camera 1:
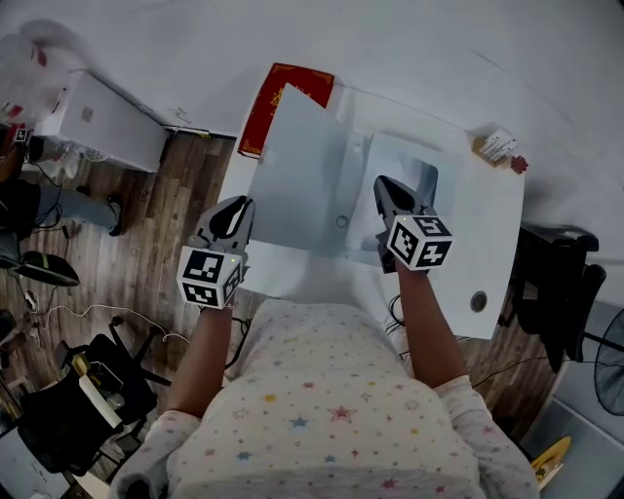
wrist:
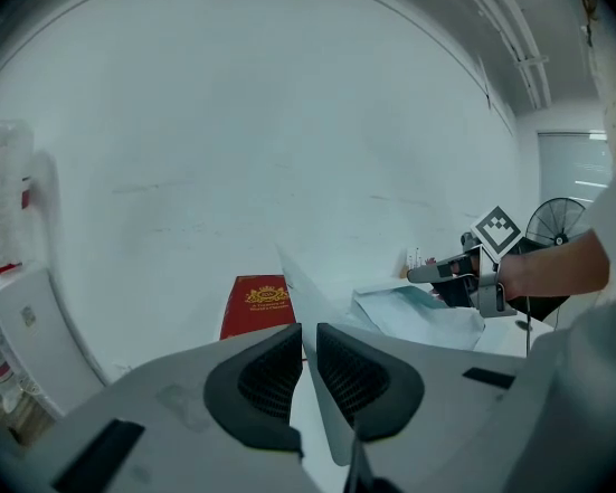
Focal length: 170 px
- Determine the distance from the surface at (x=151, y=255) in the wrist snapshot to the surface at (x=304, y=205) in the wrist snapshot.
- about 46.9 cm
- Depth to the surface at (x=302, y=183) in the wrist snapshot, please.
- about 46.0 cm
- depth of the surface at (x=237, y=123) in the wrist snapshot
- about 36.3 cm
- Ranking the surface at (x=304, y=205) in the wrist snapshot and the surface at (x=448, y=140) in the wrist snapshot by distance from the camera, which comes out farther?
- the surface at (x=448, y=140) in the wrist snapshot
